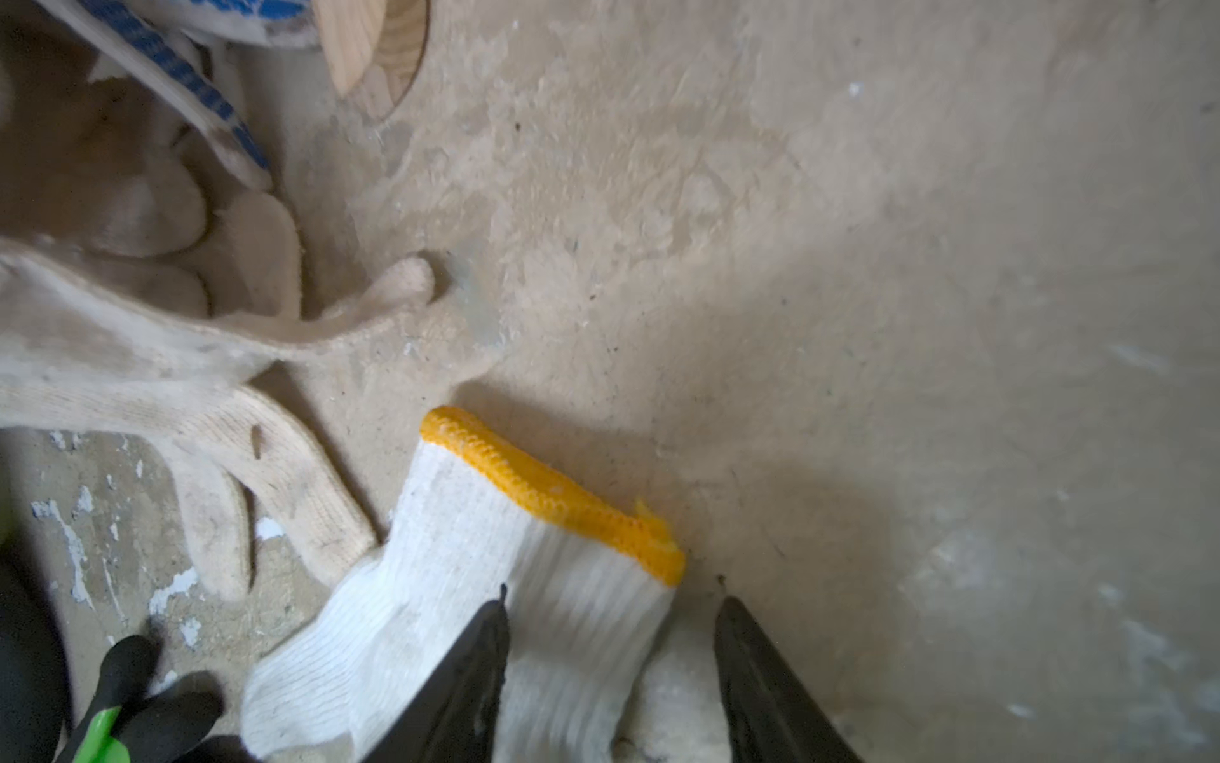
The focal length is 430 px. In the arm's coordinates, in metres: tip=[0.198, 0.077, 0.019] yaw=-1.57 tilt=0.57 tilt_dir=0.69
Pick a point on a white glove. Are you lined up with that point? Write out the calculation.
White glove: at (501, 562)
Spot straight below the gripper: (615, 616)
Error right in the image ≈ -0.028 m
Error up in the image ≈ 0.009 m
Image right, in the arm's axes = (cos(yaw), sin(yaw)) = (cos(-1.57), sin(-1.57)) = (0.001, -1.000)
Image up, in the arm's axes = (-sin(yaw), cos(yaw)) = (1.000, 0.001)
Move = error right × image right + error up × image up = -0.028 × (0.001, -1.000) + 0.009 × (1.000, 0.001) = (0.009, 0.028) m
New position = tip + move = (0.198, 0.077) + (0.009, 0.028) = (0.207, 0.105) m
Distance to move = √(0.009² + 0.028²) = 0.029 m
Lined up (within 0.02 m)? 0.029 ≥ 0.02, so no
